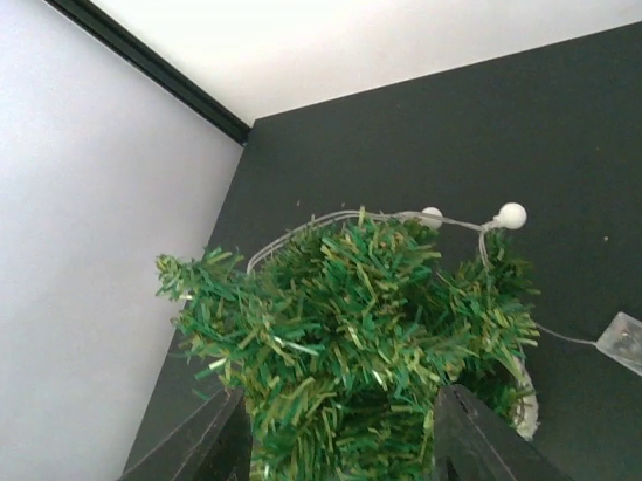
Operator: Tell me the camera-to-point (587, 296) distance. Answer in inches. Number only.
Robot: 14.5
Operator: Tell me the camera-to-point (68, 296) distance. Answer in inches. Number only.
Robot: 26.3
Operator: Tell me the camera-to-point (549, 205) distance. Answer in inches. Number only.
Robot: 16.6
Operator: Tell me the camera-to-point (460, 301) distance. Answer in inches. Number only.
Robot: 8.3
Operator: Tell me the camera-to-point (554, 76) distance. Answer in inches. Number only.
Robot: 18.7
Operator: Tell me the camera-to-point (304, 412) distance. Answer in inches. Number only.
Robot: 8.8
